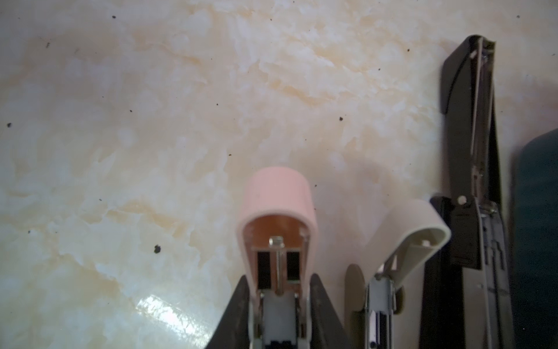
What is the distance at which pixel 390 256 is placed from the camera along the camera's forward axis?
0.101 meters

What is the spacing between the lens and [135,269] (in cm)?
13.6

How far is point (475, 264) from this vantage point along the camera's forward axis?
120 mm

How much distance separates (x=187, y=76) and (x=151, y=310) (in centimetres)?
17.3

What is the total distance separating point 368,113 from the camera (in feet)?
0.577

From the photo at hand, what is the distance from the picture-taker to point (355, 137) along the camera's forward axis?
6.67 inches

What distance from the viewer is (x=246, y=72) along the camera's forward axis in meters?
0.179

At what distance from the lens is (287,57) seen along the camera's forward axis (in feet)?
0.610

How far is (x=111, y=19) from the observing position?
0.186m

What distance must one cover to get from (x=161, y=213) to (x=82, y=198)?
0.060 m

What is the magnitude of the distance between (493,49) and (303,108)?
162 millimetres

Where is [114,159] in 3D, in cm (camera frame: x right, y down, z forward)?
(-12.8, -1.1, 15.4)

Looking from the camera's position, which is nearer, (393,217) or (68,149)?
(393,217)

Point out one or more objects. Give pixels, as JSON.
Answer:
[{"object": "pink stapler", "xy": [279, 196]}]

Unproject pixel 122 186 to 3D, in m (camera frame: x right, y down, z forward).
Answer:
(-0.118, 0.008, 0.149)

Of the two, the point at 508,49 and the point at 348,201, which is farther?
the point at 508,49

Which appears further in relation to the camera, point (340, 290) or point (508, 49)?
point (508, 49)

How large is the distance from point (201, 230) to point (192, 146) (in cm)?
6.3
